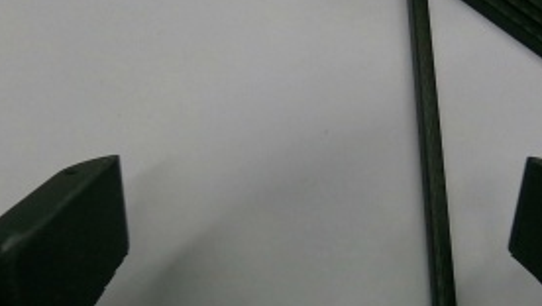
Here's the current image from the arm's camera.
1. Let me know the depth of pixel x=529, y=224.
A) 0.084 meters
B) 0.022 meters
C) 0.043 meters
A) 0.084 meters
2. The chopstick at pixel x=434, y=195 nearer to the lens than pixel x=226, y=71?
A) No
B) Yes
B) Yes
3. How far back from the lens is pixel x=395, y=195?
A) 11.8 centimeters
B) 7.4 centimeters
A) 11.8 centimeters
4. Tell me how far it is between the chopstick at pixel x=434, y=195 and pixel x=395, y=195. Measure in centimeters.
1.0 centimeters
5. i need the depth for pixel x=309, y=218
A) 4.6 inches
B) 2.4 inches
A) 4.6 inches
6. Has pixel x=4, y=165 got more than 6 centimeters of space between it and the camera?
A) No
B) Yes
B) Yes
